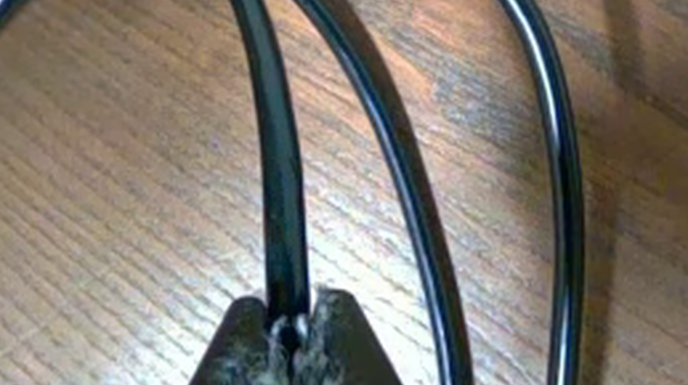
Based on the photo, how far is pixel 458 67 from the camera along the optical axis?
0.507 feet

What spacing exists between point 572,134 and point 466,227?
0.079 ft

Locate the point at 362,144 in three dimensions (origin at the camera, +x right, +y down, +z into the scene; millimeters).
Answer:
(3, -9, 159)

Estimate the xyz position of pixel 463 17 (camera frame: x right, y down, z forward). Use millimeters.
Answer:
(21, -32, 154)

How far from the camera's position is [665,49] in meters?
0.146

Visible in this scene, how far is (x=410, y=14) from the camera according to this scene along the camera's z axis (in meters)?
0.156

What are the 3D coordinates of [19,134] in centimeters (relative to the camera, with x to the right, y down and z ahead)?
(-6.8, -1.2, 17.6)

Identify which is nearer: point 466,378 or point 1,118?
point 466,378

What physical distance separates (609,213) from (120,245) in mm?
91

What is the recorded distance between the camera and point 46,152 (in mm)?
175

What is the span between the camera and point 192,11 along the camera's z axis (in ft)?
0.546

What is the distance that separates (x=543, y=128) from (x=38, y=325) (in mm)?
107

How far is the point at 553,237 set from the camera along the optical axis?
0.151 m

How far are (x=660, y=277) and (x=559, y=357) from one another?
0.83 inches

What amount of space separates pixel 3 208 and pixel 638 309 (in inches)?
4.87

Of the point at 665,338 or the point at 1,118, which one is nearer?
the point at 665,338

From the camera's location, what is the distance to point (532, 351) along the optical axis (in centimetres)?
15.3

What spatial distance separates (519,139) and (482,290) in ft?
0.088

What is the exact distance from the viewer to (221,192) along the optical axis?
16.6 cm

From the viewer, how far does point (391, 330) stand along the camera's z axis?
15.8 centimetres
